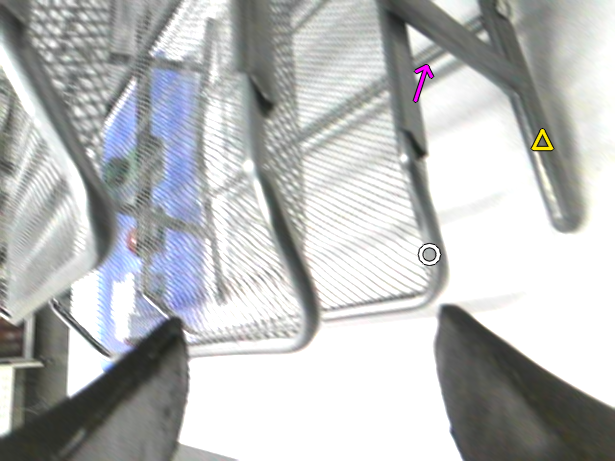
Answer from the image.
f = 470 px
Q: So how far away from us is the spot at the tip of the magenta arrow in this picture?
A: 25 cm
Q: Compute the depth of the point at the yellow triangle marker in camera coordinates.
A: 18 cm
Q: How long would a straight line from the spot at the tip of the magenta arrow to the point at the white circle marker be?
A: 12 cm
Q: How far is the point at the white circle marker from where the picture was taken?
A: 16 cm
